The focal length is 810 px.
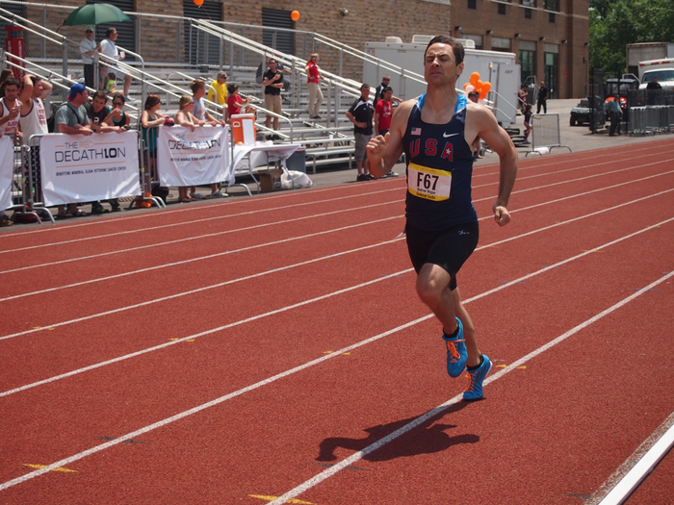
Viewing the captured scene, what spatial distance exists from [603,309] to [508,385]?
2149mm

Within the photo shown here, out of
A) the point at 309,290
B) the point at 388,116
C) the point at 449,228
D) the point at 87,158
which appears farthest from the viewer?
the point at 388,116

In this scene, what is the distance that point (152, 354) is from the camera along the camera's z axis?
230 inches

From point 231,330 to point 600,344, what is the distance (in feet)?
9.20

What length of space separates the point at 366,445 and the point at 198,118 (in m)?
12.5

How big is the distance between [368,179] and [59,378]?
44.6 ft

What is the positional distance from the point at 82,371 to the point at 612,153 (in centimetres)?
2220

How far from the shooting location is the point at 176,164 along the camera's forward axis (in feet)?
47.6

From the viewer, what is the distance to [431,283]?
4.30m

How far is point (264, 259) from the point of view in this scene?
30.5 feet

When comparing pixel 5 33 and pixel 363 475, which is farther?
pixel 5 33

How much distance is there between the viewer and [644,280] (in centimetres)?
788

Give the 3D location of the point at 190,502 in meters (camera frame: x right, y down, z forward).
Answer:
(-0.65, 1.11, 3.58)

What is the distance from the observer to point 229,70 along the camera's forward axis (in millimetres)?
24000

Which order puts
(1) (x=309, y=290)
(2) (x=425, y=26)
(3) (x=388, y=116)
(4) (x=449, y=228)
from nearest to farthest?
(4) (x=449, y=228)
(1) (x=309, y=290)
(3) (x=388, y=116)
(2) (x=425, y=26)

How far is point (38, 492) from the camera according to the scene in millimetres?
3711

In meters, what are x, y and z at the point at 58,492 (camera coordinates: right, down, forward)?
(-1.28, 1.10, 3.71)

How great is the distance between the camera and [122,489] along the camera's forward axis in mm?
3727

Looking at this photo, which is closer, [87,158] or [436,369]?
[436,369]

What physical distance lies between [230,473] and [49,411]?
4.90 ft

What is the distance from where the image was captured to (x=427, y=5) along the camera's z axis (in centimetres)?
3809

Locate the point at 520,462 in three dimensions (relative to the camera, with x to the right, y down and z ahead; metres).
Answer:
(0.89, 1.02, 3.94)

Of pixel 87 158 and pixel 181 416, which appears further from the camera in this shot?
pixel 87 158
